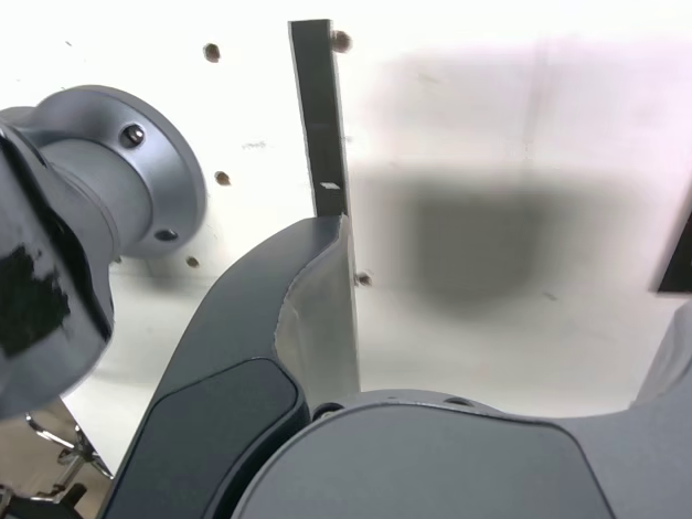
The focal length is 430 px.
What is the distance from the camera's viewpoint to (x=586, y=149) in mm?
205

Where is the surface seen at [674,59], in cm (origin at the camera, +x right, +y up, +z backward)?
(13.7, 8.3, -17.9)

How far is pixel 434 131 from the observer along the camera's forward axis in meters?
0.212

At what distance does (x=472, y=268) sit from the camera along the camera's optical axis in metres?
0.253

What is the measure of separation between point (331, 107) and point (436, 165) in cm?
6.0

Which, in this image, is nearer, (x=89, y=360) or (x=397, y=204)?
(x=89, y=360)

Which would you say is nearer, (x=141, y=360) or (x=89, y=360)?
(x=89, y=360)

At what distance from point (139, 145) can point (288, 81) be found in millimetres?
87

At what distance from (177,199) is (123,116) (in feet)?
0.163

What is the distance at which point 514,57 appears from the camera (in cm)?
18.8

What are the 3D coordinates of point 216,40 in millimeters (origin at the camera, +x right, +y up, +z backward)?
(-62, 105, -205)

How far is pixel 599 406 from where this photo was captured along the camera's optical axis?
300 mm

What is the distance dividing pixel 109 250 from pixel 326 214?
0.372 feet

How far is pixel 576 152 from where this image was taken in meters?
0.206

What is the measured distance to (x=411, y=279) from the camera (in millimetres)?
265

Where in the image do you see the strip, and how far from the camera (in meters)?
[320, 139], 0.224 meters

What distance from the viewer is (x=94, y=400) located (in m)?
0.407
